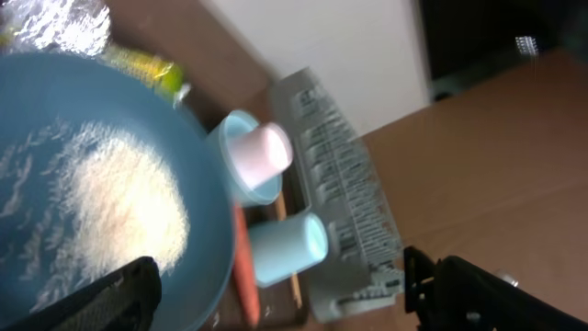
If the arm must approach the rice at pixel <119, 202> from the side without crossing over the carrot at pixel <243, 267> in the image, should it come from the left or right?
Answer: Left.
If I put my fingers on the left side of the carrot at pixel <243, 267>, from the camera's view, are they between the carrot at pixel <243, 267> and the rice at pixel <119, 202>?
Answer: Yes.
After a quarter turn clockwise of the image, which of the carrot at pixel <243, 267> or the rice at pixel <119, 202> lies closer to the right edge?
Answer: The rice.
